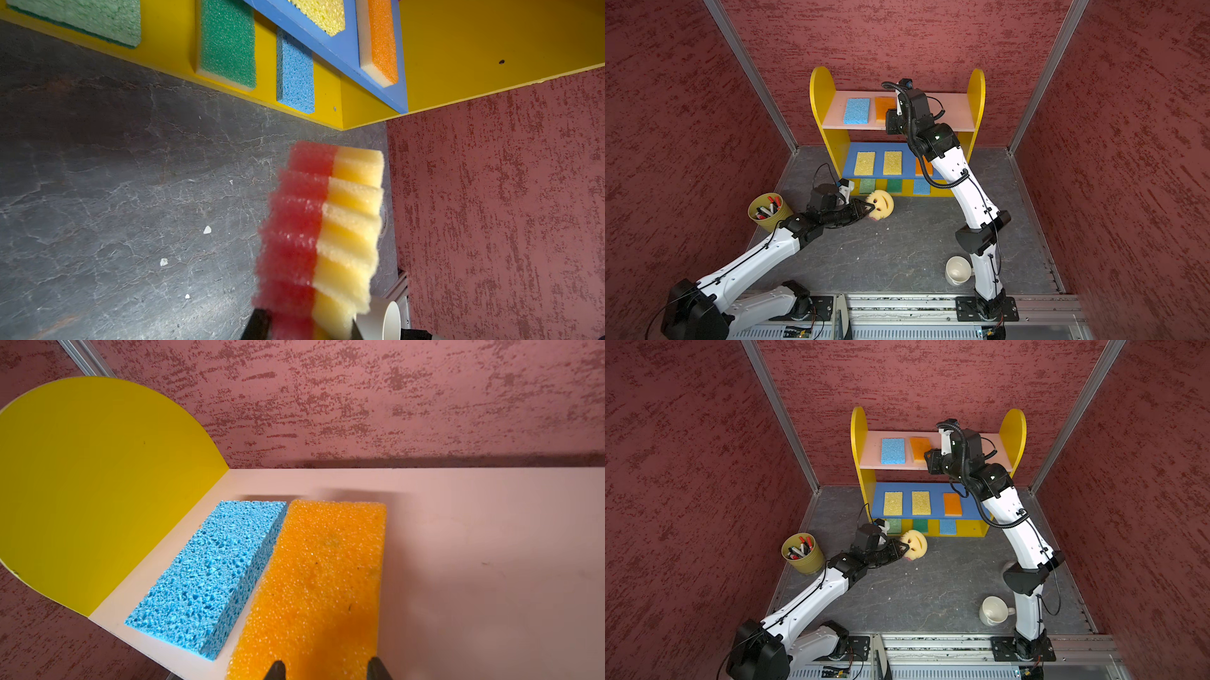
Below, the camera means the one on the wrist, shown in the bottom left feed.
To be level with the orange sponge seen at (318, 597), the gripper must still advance 0.04m.
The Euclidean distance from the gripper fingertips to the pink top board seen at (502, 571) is 0.11m.
